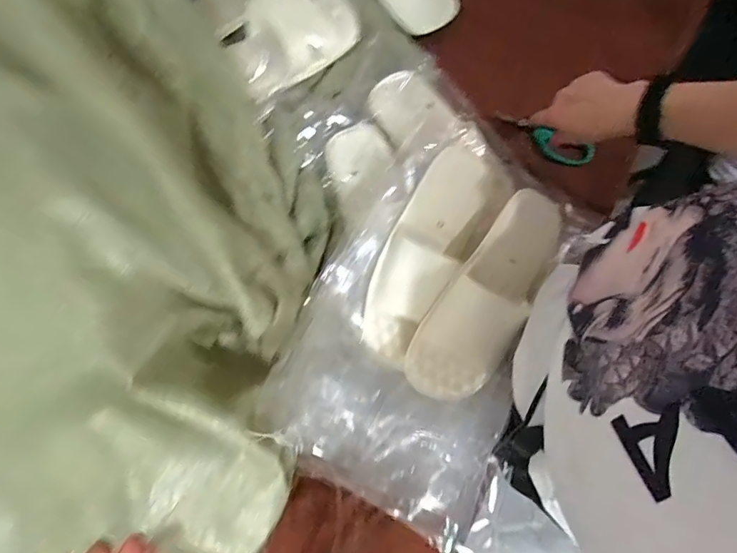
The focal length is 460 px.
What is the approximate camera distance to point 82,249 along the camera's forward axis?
464 mm

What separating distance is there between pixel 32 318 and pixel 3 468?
0.483ft

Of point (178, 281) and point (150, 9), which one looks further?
point (150, 9)

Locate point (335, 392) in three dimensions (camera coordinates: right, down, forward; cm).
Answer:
(-3.7, 13.9, 56.0)

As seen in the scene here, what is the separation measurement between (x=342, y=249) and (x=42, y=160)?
29.9cm

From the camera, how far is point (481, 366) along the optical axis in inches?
21.11

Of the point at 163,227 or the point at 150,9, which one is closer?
the point at 163,227

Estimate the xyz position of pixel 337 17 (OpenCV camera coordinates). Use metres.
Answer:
(-0.042, -0.375, 0.672)

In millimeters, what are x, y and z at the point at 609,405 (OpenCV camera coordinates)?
(134, 72, 240)

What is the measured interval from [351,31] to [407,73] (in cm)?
13.6

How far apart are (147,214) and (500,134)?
443 millimetres

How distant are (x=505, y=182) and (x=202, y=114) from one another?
37.6 cm

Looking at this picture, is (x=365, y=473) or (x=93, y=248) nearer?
(x=93, y=248)

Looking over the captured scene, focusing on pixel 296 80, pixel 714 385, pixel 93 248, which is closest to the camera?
pixel 714 385

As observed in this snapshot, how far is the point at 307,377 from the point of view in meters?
0.56

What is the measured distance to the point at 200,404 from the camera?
1.559 feet

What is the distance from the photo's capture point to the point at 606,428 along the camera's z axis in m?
0.24

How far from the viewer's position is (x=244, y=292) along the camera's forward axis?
471 mm

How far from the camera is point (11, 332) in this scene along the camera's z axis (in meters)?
0.52

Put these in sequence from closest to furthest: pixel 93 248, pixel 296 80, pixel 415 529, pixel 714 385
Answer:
pixel 714 385
pixel 93 248
pixel 415 529
pixel 296 80

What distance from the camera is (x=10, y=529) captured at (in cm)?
50.3

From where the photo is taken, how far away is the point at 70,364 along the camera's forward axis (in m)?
0.51

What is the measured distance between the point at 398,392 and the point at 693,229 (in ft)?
1.23
